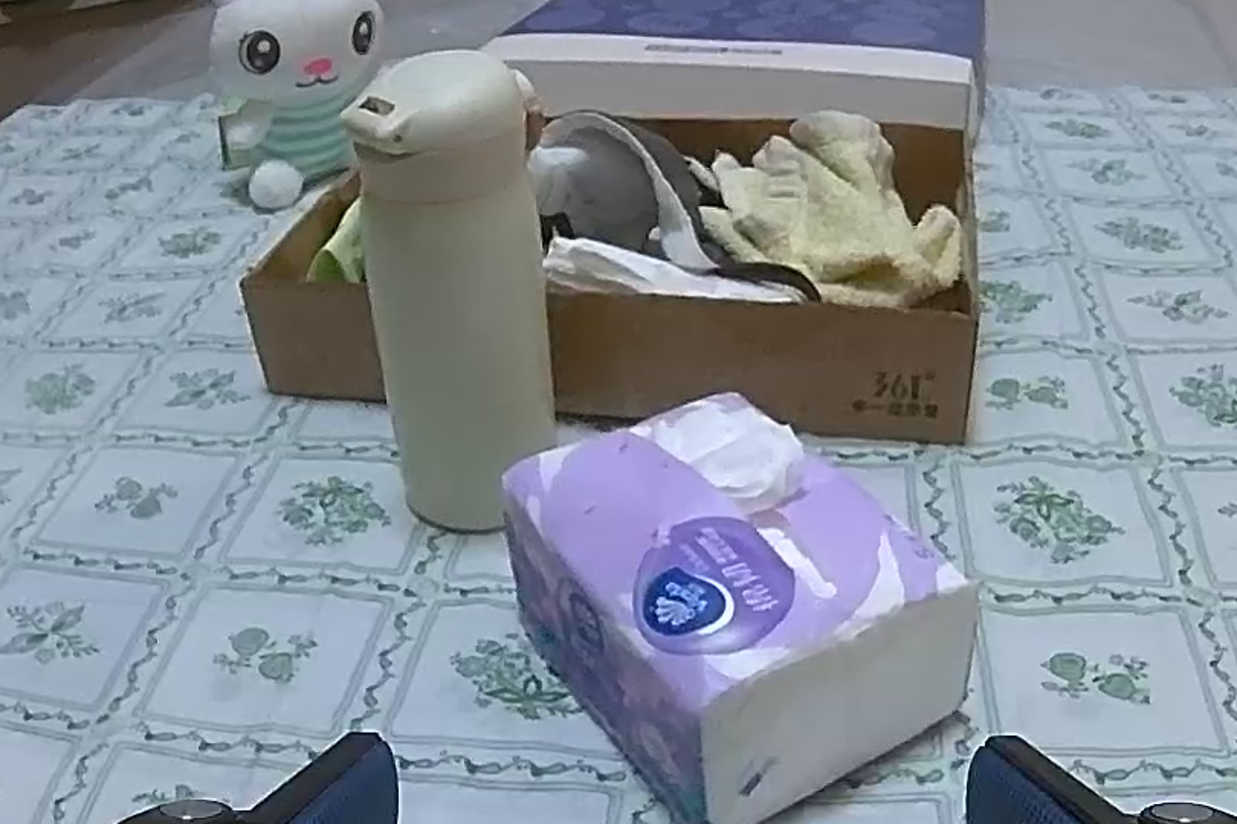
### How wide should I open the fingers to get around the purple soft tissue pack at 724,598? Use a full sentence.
Measured across, the purple soft tissue pack at 724,598 comes to 11.3cm.

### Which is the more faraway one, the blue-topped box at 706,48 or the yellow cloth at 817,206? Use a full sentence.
Measured from the camera, the farther of the blue-topped box at 706,48 and the yellow cloth at 817,206 is the blue-topped box.

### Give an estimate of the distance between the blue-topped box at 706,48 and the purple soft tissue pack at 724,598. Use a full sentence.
A string stretched from the blue-topped box at 706,48 to the purple soft tissue pack at 724,598 would measure 56.0cm.

